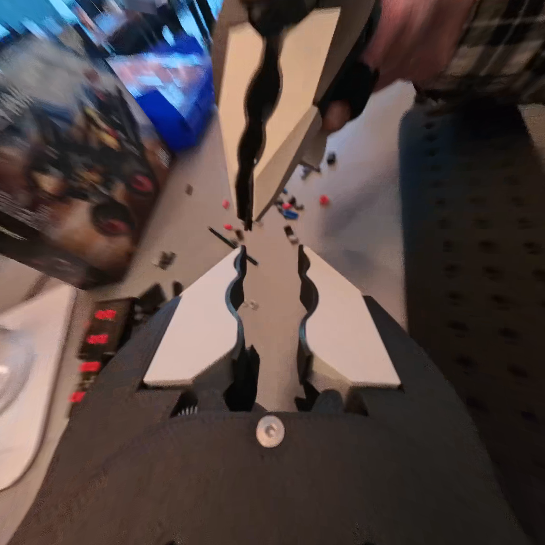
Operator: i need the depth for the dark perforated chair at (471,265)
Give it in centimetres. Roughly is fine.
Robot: approximately 16 cm
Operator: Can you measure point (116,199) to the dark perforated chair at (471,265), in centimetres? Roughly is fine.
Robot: approximately 39 cm
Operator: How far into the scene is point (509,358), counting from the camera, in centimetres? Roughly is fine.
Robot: approximately 13 cm
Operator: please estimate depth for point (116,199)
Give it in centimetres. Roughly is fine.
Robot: approximately 30 cm
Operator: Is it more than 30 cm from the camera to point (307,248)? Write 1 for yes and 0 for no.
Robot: 0
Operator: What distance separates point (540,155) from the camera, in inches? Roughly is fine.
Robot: approximately 8 in
